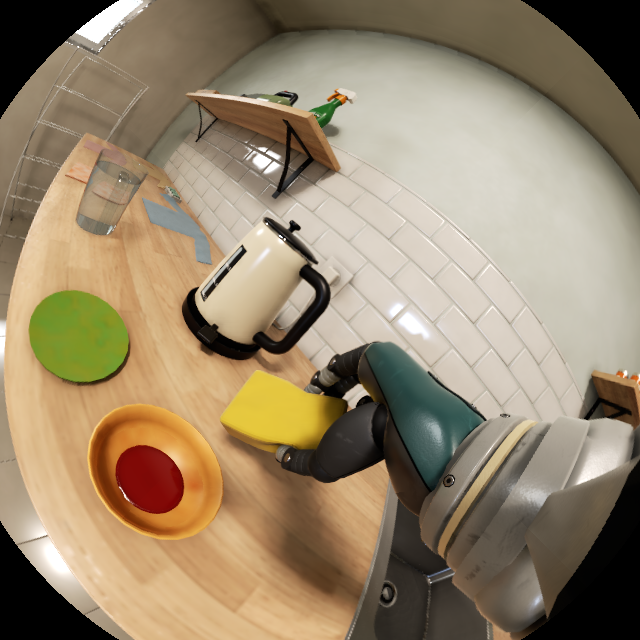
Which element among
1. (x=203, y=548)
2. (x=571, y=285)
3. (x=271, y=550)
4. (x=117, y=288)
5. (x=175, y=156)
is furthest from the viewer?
(x=175, y=156)

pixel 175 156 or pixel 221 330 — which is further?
pixel 175 156

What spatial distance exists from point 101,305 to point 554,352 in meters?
0.94

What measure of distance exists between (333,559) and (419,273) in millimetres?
589

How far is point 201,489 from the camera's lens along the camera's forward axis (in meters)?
0.15

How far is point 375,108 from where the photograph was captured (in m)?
0.55

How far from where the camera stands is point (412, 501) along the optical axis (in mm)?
56

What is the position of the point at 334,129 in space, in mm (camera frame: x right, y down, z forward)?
(51, -670, 604)

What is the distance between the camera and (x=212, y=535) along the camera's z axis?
128mm

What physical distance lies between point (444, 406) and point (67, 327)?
0.34 metres

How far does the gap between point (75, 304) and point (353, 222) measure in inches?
24.63

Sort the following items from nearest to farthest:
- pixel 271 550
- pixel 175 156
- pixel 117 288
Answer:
pixel 271 550, pixel 117 288, pixel 175 156

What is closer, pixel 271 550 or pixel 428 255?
pixel 271 550

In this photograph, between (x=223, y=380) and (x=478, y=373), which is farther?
(x=478, y=373)

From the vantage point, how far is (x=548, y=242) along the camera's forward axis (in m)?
0.38

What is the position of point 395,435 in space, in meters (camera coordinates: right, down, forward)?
(0.028, 0.042, 0.073)

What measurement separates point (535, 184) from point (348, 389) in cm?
81.0

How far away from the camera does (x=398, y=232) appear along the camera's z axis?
53.8 centimetres

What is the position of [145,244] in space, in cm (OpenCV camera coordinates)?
(-39.4, -17.0, 38.9)

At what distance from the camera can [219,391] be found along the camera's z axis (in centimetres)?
29.6

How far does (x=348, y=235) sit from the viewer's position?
1.915ft

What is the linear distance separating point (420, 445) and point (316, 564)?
265mm

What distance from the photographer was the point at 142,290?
0.30 m
